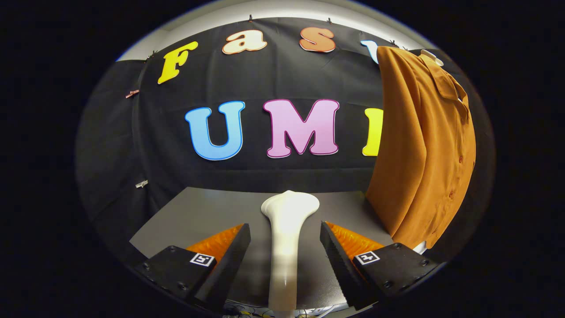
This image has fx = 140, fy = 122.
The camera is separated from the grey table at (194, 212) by twenty-nine centimetres.
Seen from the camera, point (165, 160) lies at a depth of sixty-seven centimetres.
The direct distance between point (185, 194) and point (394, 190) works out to fifty-two centimetres.
